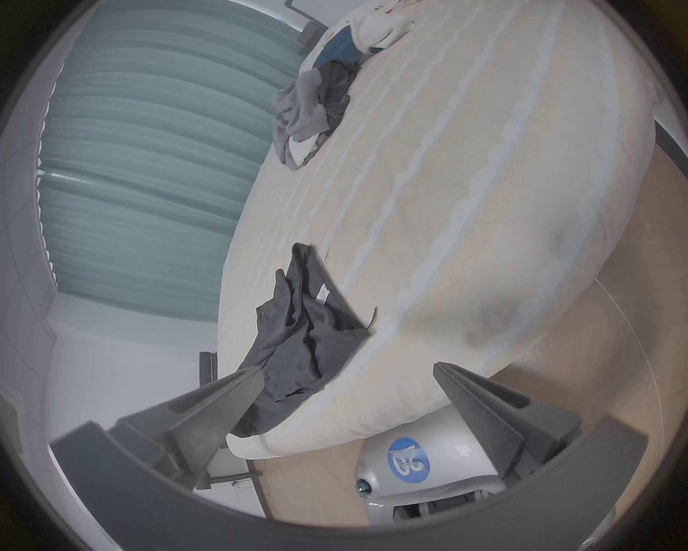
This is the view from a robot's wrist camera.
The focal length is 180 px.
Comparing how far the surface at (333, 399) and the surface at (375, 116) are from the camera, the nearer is the surface at (333, 399).
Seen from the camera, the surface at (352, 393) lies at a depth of 17.3 centimetres.
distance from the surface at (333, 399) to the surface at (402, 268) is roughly 16.4 centimetres
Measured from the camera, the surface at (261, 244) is 53.6 centimetres away.
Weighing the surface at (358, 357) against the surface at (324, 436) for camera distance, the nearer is the surface at (358, 357).
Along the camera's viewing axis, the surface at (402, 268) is 15.6 centimetres out.
